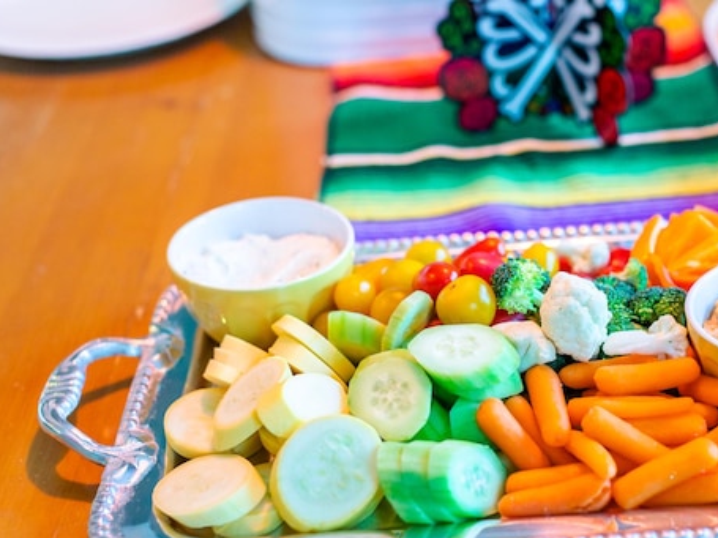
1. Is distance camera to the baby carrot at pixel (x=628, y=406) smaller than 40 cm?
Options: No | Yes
No
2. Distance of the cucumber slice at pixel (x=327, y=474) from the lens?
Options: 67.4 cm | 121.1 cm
67.4 cm
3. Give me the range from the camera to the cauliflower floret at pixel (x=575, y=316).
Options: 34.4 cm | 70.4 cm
70.4 cm
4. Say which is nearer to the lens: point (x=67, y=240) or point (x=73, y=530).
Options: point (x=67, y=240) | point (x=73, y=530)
point (x=73, y=530)
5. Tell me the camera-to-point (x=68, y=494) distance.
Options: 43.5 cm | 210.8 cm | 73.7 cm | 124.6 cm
73.7 cm
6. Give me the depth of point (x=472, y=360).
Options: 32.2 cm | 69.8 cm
69.8 cm
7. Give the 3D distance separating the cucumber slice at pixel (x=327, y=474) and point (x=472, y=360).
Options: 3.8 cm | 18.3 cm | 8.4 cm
8.4 cm
